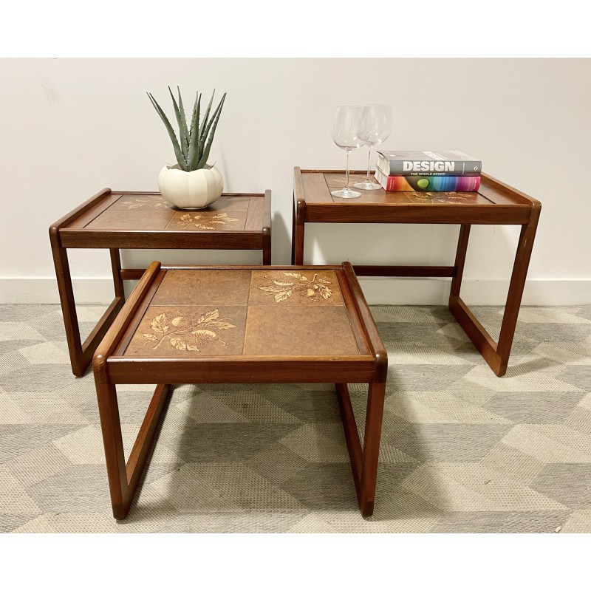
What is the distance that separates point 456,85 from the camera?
5.75 ft

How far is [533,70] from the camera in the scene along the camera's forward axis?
1751 mm

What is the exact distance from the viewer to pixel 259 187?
186cm

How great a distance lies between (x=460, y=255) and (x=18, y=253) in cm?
164

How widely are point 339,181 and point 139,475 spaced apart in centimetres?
104

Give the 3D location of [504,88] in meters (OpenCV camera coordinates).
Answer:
(0.70, -0.70, 1.76)

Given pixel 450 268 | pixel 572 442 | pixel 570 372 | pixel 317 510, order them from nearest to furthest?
pixel 317 510 → pixel 572 442 → pixel 570 372 → pixel 450 268

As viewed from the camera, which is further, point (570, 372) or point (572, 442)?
point (570, 372)

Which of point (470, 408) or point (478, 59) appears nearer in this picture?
point (470, 408)

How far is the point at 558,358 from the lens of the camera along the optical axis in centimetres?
170

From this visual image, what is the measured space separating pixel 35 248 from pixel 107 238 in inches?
27.6

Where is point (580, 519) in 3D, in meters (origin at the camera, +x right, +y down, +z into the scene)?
(0.59, 0.46, 1.09)

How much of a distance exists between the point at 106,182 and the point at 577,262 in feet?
5.88

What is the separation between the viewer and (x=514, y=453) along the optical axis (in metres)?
1.28

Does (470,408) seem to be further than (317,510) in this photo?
Yes

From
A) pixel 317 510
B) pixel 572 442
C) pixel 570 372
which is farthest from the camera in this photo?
pixel 570 372

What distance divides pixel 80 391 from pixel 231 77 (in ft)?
3.56

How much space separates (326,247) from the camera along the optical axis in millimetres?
1977

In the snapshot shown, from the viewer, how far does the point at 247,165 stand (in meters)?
1.82

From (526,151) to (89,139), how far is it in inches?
59.6

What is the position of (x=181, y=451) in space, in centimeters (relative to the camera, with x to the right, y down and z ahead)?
(-27, 38, 127)

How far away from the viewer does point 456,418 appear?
4.61ft

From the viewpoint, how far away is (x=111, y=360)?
95 cm
